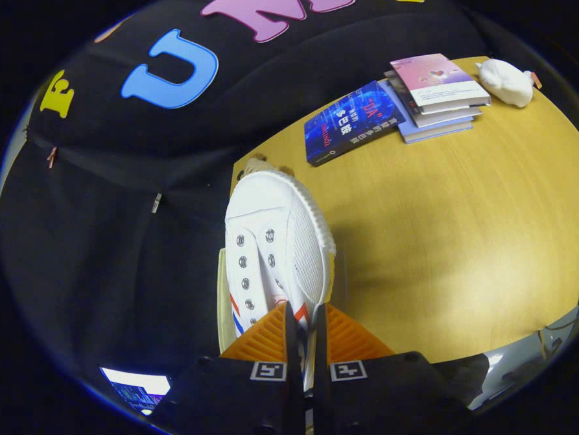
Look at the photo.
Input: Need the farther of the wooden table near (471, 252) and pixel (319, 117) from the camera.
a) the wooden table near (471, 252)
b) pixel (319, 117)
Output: b) pixel (319, 117)
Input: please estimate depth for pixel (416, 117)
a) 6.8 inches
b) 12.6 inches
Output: b) 12.6 inches
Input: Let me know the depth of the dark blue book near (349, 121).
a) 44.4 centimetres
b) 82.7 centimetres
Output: a) 44.4 centimetres
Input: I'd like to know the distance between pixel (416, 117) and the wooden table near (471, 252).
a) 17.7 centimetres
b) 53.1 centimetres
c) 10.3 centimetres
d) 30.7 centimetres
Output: d) 30.7 centimetres
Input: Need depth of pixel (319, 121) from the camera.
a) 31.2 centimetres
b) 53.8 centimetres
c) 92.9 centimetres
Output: b) 53.8 centimetres
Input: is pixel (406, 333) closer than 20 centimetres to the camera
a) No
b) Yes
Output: a) No
